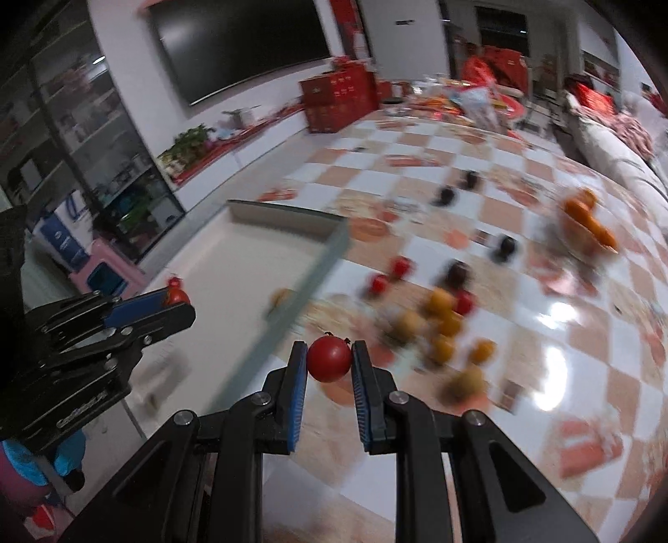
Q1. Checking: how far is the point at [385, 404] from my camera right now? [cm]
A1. ~7.4 centimetres

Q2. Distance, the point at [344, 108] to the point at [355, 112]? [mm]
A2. ~199 millimetres

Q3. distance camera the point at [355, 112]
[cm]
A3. ~209.2 centimetres

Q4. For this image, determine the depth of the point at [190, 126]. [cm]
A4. ~148.9 centimetres

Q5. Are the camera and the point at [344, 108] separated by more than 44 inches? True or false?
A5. true

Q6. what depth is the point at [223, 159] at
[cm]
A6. ~163.0 centimetres

